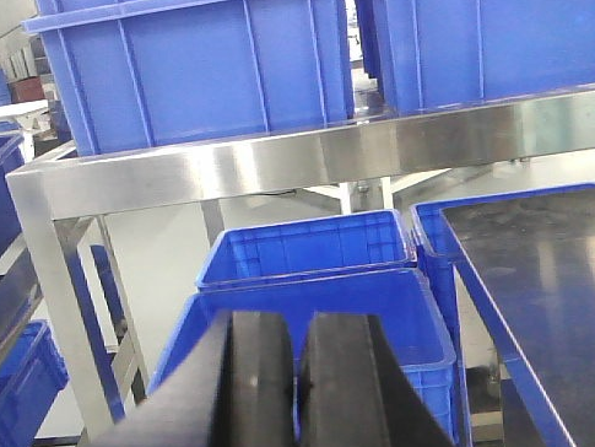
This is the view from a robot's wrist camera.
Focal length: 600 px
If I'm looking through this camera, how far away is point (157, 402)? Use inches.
3.4 inches.

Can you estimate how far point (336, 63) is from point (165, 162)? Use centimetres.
21.0 centimetres.

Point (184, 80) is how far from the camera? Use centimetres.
65.7 centimetres.

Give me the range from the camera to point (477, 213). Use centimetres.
61.9 centimetres.

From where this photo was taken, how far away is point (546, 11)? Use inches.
25.2 inches.

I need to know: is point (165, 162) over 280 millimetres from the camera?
Yes.

